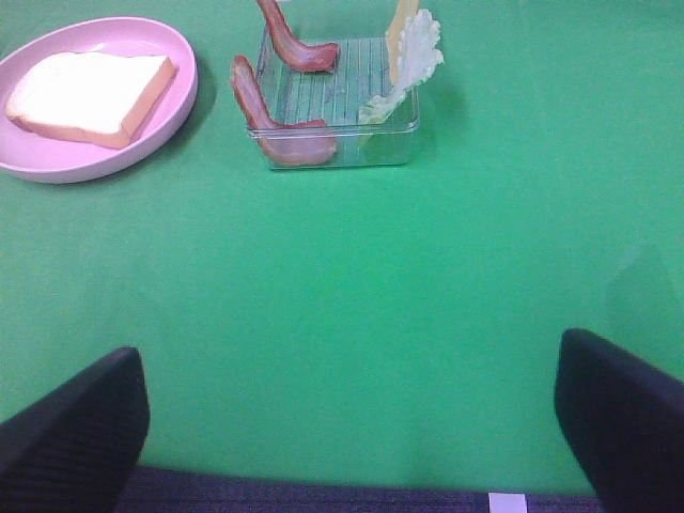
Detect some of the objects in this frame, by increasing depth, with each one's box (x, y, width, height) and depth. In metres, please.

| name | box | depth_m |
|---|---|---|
| pale green lettuce | [359, 9, 85, 115] | 0.395 |
| pink plate | [0, 17, 198, 166] | 0.466 |
| white bread slice | [5, 52, 171, 97] | 0.474 |
| clear plastic container | [248, 0, 171, 168] | 0.503 |

